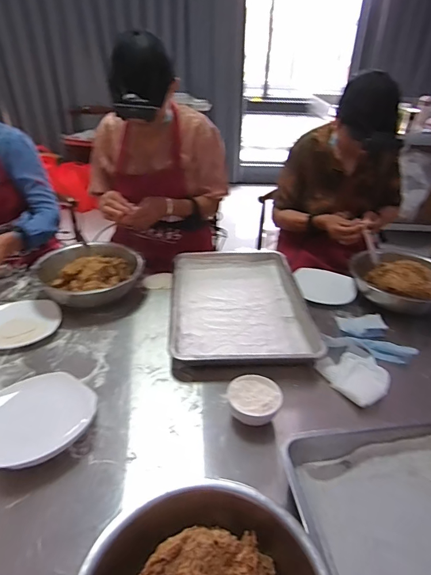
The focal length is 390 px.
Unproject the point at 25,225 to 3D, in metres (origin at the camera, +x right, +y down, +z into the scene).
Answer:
(-0.514, -0.167, 1.059)

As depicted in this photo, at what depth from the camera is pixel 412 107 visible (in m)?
2.031

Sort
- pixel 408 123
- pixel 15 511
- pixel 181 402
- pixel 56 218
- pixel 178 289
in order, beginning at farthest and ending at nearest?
1. pixel 408 123
2. pixel 56 218
3. pixel 178 289
4. pixel 181 402
5. pixel 15 511

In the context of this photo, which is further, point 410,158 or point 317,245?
point 410,158

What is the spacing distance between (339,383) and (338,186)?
0.705 meters

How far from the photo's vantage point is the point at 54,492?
57.5 cm

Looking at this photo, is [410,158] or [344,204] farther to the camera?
[410,158]

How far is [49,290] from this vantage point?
0.953 meters

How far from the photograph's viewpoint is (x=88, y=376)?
0.775m

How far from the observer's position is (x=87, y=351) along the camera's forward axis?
843mm

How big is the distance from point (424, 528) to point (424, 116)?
2110 millimetres

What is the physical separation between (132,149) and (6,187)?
1.224ft

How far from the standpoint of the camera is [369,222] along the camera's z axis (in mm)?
1099

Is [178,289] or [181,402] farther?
[178,289]

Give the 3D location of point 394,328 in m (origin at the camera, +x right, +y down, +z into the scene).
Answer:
(0.470, 0.109, 1.003)

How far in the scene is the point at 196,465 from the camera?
2.036ft

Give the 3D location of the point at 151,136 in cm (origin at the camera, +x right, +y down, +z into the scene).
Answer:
(-18.3, -43.1, 111.4)

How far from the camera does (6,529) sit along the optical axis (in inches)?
20.90

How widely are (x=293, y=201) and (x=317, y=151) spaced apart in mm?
172

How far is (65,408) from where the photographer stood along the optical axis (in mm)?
632

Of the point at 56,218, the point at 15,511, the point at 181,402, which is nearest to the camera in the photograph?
the point at 15,511

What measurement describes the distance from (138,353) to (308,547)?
513 mm

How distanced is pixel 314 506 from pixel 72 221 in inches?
50.32
